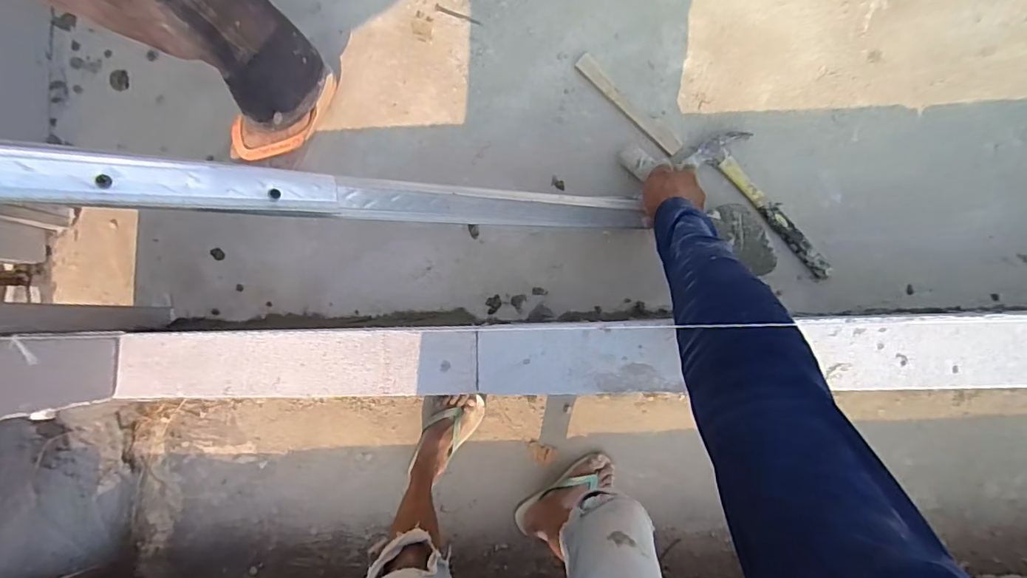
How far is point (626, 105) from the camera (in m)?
0.72
